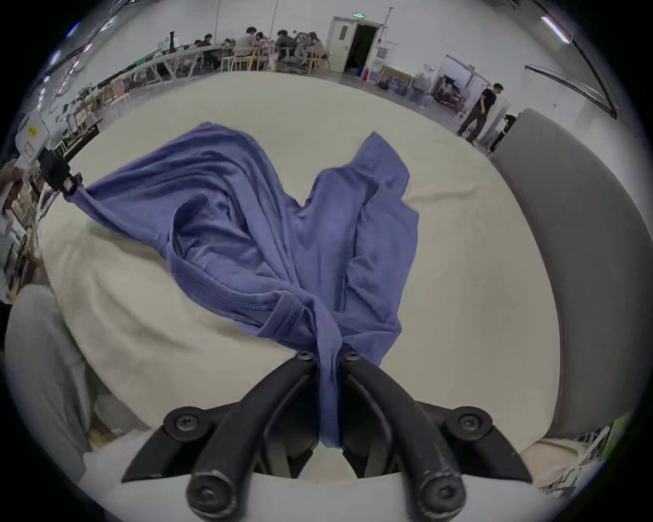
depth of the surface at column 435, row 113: 3.87 meters
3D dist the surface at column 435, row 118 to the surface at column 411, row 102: 0.89 meters
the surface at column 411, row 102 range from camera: 3.77 meters
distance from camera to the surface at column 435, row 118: 3.50 meters
